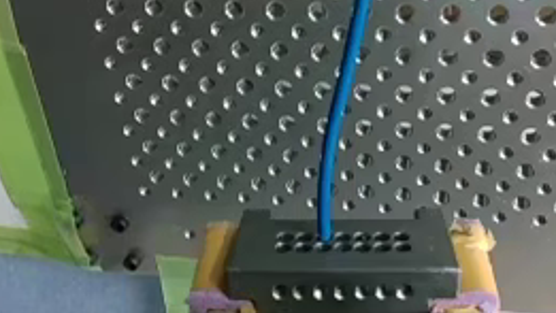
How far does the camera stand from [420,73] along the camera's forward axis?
29.4 centimetres

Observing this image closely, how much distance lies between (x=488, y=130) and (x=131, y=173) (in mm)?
199

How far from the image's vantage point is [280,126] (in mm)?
330

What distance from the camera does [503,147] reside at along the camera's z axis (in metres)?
0.306

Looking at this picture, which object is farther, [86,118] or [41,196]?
[41,196]

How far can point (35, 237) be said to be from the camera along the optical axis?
0.428m

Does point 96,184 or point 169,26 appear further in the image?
point 96,184

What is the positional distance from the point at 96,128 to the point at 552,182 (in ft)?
0.792

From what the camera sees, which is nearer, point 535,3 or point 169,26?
point 535,3

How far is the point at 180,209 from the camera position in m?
0.378

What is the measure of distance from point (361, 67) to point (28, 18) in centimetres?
16.8

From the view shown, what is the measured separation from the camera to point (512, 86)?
0.932 ft

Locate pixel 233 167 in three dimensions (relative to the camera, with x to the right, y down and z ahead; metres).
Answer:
(-0.024, 0.006, 0.352)

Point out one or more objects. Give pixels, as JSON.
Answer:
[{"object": "black connector", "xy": [341, 265]}, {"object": "blue cable", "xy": [346, 92]}]

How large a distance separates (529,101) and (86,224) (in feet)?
0.880

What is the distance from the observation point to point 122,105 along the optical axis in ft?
1.140

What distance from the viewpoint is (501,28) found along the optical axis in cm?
27.1

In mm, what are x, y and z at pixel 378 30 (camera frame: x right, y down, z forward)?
(45, -57, 286)
